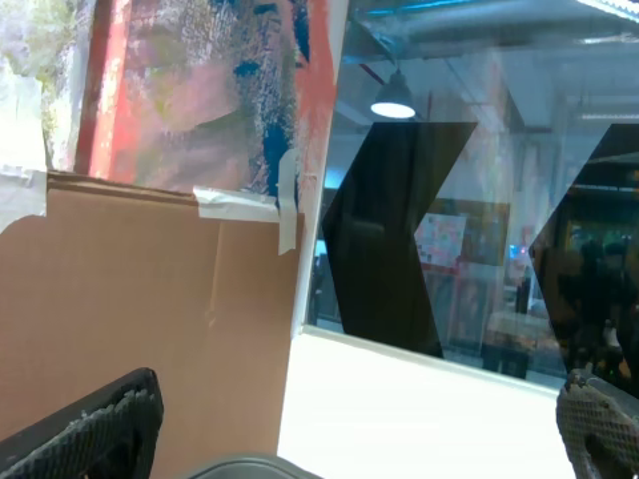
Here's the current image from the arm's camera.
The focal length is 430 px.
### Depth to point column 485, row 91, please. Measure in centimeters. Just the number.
70.4

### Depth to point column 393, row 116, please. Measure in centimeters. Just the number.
79.7

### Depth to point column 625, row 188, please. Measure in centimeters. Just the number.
59.4

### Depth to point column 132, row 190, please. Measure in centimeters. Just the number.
57.1

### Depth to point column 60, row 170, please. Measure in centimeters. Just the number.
50.6

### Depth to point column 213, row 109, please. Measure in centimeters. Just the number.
66.1

